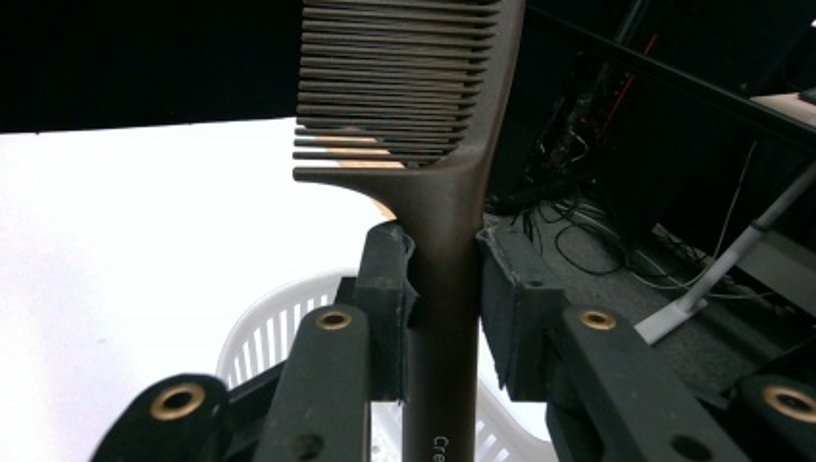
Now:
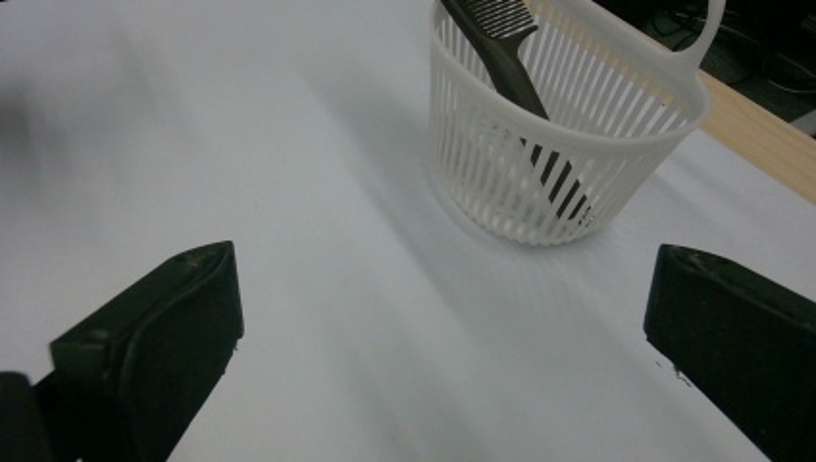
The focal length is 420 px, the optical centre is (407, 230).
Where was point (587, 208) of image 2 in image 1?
out of view
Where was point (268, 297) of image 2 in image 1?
out of view
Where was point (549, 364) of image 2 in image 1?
out of view
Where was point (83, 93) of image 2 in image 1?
out of view
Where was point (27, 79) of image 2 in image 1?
out of view
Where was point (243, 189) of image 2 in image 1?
out of view
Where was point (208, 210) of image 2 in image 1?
out of view
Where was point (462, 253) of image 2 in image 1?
out of view
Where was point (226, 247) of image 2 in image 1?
on the gripper
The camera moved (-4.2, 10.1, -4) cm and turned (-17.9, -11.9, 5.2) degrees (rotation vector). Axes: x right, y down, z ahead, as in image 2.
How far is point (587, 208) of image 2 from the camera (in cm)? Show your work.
Match in image 1: out of view, so can't triangulate
Depth by eye: about 21.5 cm
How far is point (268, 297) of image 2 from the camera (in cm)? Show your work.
Match in image 1: out of view, so can't triangulate
Depth by eye: about 22.7 cm
